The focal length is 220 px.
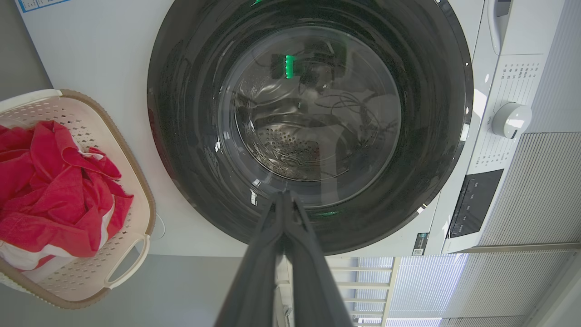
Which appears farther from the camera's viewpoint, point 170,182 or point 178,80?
point 170,182

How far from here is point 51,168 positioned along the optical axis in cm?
29.3

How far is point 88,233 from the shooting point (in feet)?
0.947

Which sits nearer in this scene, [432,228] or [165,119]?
[165,119]

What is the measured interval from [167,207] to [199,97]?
24.9 cm

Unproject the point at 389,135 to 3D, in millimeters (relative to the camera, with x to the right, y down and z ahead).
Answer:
(150, -34, 333)

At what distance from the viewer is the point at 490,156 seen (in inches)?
13.08

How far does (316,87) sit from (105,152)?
356 mm

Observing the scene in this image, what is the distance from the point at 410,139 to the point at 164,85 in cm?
34.7

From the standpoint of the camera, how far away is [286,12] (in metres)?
0.261

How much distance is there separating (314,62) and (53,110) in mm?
373

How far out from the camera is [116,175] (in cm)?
37.6

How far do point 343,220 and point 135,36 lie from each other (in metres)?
0.414

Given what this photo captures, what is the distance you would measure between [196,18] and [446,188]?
0.434 m

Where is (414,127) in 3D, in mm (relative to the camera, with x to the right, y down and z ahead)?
(175, -43, 310)

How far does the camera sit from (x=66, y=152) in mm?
303

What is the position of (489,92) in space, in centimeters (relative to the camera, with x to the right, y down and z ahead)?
(27.1, -8.9, 29.0)

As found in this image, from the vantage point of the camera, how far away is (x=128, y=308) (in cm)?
48.7

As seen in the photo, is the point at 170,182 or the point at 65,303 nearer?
the point at 65,303

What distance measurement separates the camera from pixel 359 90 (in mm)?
319

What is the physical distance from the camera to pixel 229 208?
37.4 cm
